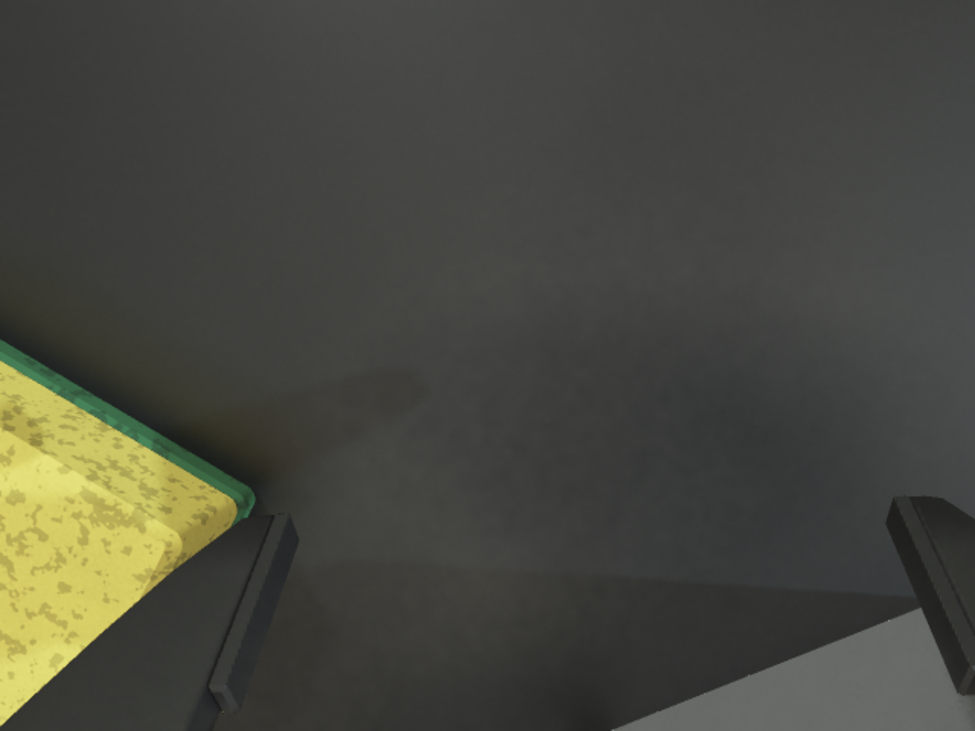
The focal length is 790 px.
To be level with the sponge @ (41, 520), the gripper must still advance 0.026 m.
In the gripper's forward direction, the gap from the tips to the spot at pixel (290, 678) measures 0.027 m.
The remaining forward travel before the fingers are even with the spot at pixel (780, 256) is 0.060 m.
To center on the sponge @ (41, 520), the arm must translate left.
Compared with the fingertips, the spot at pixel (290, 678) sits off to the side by 0.062 m to the left.
